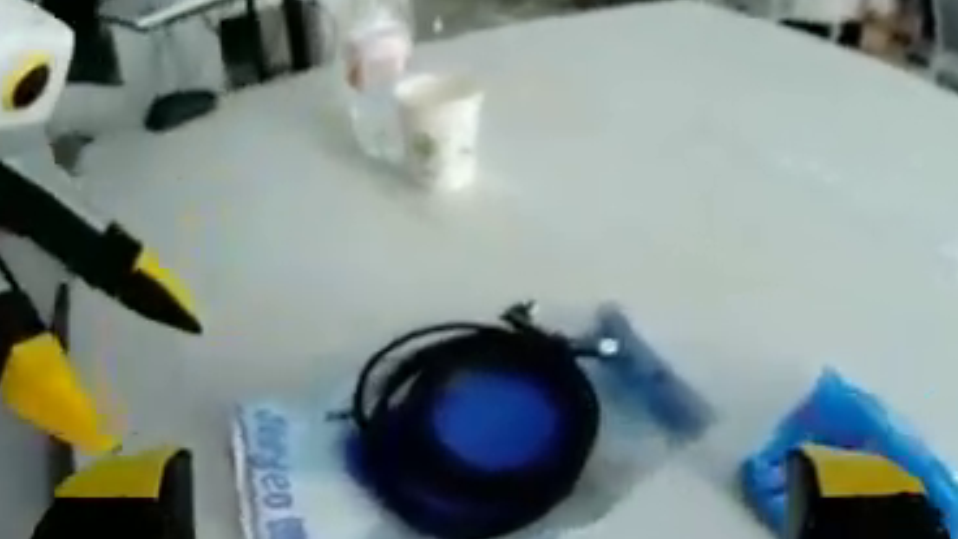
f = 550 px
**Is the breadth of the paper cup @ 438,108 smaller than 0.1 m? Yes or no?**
yes

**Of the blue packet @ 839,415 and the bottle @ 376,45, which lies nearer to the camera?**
Closer: the blue packet

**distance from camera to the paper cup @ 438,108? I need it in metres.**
The paper cup @ 438,108 sits about 0.402 m away.

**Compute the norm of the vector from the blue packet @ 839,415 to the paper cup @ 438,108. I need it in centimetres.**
Just about 32.7 cm.

